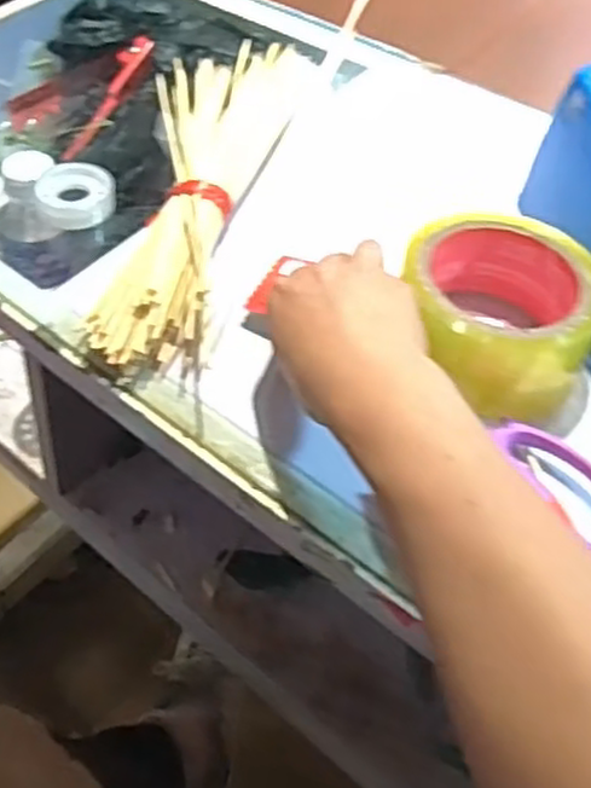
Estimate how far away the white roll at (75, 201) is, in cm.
56.1
